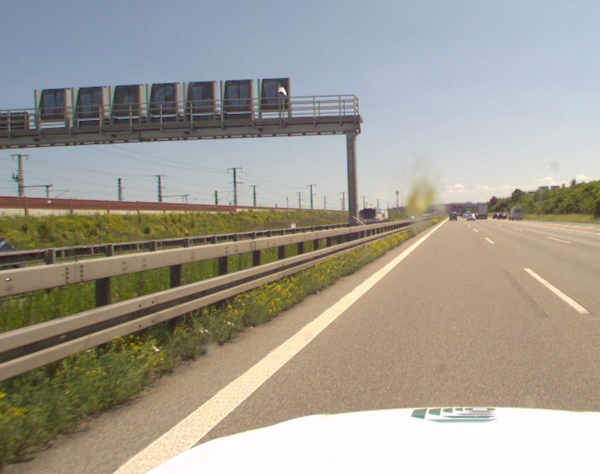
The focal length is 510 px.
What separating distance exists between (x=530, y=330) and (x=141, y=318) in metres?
4.29

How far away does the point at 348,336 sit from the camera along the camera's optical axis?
654cm

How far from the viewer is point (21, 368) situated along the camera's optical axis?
440 centimetres

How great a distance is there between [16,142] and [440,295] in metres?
26.7

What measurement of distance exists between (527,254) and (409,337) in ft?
40.3

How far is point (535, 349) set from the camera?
5080mm

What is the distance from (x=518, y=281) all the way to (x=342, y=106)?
16386 millimetres

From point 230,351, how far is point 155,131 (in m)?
23.2

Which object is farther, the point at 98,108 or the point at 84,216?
the point at 84,216

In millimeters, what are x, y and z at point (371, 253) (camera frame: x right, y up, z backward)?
(2340, -519, -16494)

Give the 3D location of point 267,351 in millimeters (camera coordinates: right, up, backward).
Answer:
(-281, -1231, -5992)

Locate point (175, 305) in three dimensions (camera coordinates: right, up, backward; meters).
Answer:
(-1.26, -0.74, -6.31)

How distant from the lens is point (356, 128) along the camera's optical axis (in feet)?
83.1

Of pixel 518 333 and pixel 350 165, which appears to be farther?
pixel 350 165

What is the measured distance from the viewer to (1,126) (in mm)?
31050

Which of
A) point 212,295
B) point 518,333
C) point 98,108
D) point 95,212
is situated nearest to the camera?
point 518,333

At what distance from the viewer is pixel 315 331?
6.94 metres

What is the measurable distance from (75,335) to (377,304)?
4818 mm

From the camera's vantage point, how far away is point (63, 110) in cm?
2994

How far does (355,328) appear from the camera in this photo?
692cm

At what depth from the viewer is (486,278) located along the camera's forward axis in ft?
36.2

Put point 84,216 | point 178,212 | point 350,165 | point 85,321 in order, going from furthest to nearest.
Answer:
point 178,212 → point 84,216 → point 350,165 → point 85,321

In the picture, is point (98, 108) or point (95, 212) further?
point (95, 212)
